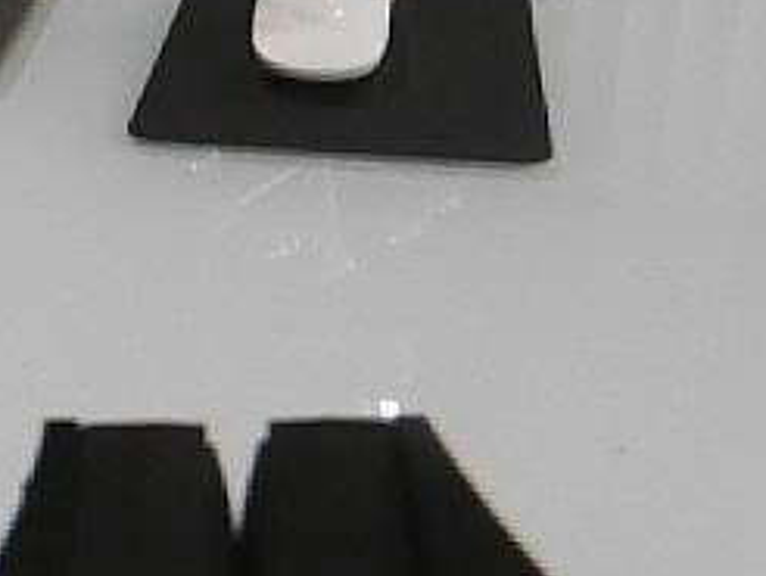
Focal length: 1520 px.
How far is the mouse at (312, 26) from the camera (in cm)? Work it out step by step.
True size ≈ 5.9 cm
Endpoints: (250, 26), (390, 26)
Apparent size = 390 − 250 = 140 px
Distance = focal length × true size / apparent size = 1520 × 5.9 / 140 = 64.1 cm
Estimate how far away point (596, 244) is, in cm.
50.9
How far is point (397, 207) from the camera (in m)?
0.54
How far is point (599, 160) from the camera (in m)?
0.57
